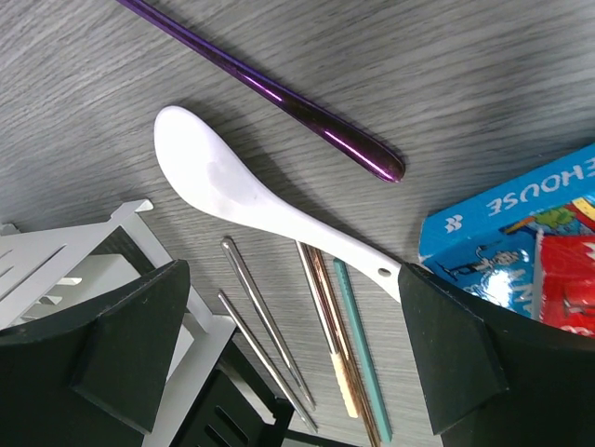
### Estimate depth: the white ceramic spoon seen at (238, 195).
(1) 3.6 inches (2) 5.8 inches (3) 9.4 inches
2

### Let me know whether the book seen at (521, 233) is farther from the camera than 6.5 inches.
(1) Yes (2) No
2

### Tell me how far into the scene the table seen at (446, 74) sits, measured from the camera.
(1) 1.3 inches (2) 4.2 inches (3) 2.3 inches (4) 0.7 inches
2

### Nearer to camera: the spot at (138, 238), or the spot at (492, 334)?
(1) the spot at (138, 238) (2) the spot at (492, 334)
2

